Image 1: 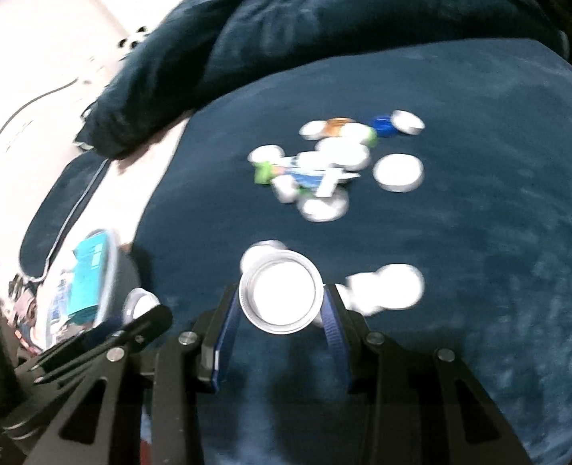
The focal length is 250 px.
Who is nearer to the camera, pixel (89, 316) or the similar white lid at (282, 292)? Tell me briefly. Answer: Closer: the similar white lid at (282, 292)
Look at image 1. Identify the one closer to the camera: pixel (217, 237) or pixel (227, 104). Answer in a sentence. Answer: It's pixel (217, 237).
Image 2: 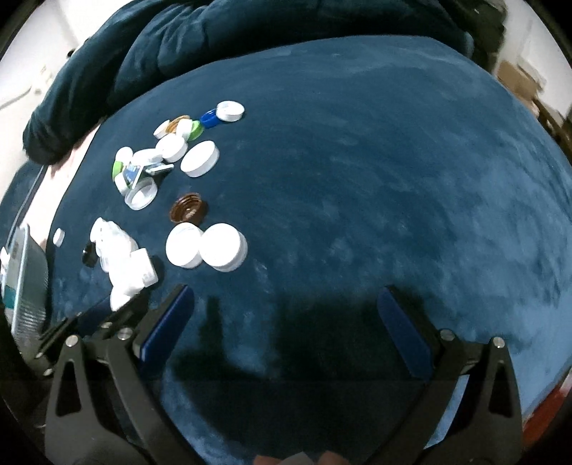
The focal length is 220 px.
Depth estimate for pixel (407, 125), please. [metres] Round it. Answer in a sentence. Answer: Pixel (407, 125) sits about 0.17 metres away.
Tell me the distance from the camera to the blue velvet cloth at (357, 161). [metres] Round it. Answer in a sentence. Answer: It's about 0.16 metres away.
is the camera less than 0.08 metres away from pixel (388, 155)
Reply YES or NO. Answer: NO
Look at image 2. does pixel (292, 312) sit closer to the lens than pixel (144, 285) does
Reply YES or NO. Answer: YES
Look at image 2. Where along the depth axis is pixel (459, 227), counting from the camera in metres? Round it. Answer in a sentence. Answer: The camera is 0.12 metres from pixel (459, 227).
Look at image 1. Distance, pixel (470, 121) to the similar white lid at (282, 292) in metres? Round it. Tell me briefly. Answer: About 0.29 metres apart.
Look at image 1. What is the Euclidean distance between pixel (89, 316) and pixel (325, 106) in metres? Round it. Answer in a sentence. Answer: They're about 0.43 metres apart.
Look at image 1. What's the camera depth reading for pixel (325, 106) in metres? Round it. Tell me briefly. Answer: 0.35 metres, roughly.
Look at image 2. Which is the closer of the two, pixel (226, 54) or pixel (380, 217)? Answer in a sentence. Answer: Pretty sure it's pixel (380, 217).
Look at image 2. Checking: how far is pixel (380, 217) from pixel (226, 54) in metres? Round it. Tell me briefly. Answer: Best guess: 0.52 metres.
